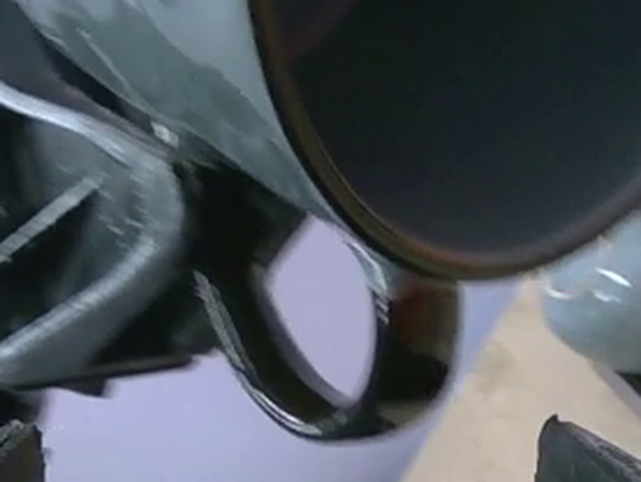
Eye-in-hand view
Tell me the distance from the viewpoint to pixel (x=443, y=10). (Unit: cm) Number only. 15.3
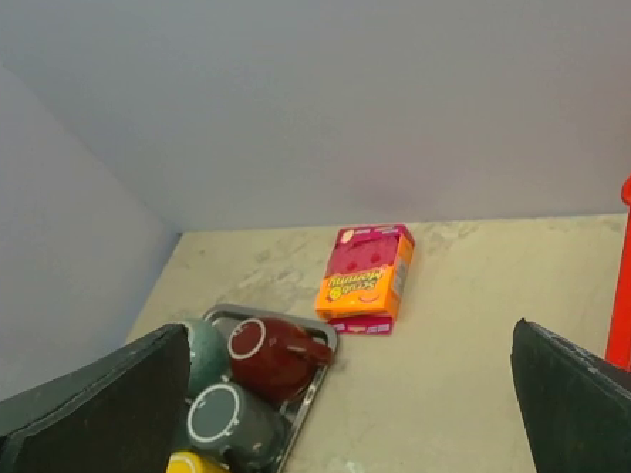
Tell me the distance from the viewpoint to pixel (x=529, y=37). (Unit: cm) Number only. 52.5
